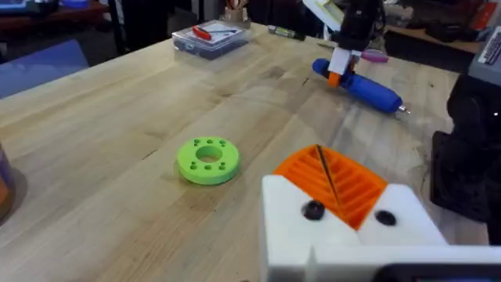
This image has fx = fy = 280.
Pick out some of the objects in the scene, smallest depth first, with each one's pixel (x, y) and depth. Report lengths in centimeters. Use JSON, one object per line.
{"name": "green plastic ring", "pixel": [209, 160], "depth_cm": 42.4}
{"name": "clear plastic box", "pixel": [185, 40], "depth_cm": 73.4}
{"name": "red pliers", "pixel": [198, 30], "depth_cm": 74.8}
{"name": "green black marker", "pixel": [282, 31], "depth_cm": 94.0}
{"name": "blue chair", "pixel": [19, 74], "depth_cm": 129.4}

